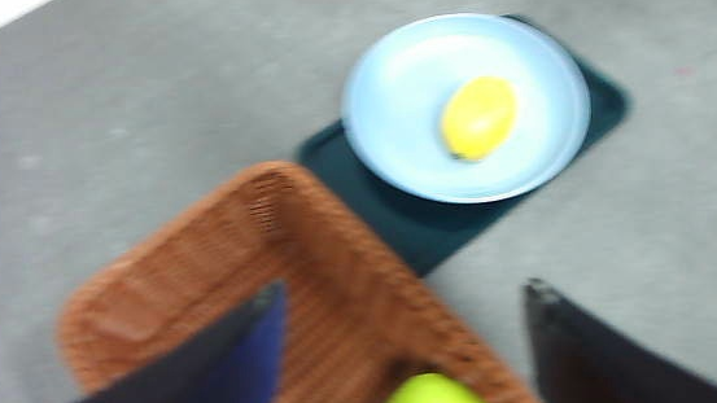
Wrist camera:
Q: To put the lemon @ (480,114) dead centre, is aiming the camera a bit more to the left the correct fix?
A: no
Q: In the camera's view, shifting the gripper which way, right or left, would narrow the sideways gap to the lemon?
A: right
